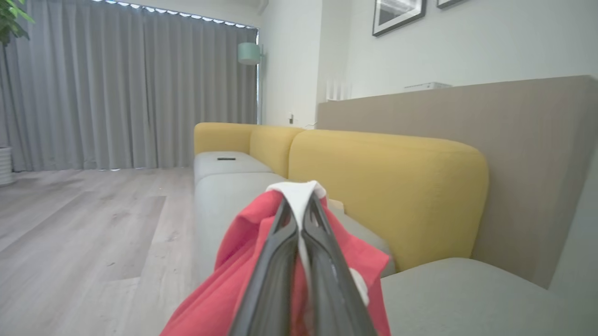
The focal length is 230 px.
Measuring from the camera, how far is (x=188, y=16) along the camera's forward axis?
3012 millimetres

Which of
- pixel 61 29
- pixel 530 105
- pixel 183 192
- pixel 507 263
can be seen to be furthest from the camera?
pixel 61 29

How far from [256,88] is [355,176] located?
10.192 ft

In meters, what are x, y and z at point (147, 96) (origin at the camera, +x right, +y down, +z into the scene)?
(-2.035, -1.098, 3.005)

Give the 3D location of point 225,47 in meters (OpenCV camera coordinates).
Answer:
(-1.065, -1.906, 3.282)

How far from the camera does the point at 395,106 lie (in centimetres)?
117.1

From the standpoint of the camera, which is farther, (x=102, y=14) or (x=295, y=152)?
(x=102, y=14)

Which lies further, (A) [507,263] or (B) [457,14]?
(B) [457,14]

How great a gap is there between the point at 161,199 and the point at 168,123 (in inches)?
65.09

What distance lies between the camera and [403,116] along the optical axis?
112.9cm

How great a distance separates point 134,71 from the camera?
2869 millimetres

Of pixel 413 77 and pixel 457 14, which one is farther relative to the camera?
pixel 413 77

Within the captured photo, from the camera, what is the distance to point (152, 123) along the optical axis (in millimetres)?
3089

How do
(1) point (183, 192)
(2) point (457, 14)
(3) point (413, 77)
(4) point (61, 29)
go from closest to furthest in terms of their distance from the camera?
(2) point (457, 14) < (3) point (413, 77) < (1) point (183, 192) < (4) point (61, 29)

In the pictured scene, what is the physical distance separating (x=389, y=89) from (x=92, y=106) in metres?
3.423

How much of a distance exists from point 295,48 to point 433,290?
2338 millimetres

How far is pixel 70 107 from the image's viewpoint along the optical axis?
266.3cm

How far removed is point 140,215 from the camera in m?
1.614

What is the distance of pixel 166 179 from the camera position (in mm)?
2604

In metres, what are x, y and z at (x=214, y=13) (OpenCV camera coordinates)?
(-1.176, -2.296, 3.090)

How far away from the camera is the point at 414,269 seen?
585 mm

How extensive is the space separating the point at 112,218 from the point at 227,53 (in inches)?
108.87

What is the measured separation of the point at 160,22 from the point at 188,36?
0.359 meters
